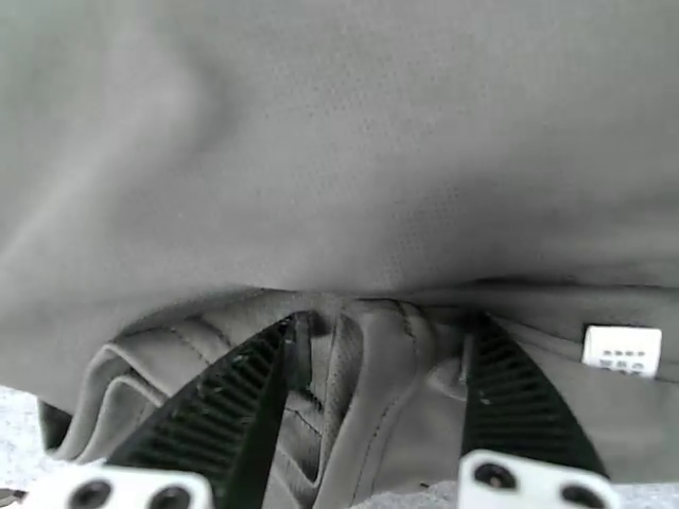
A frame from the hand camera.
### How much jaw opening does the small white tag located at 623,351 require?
2.3 cm

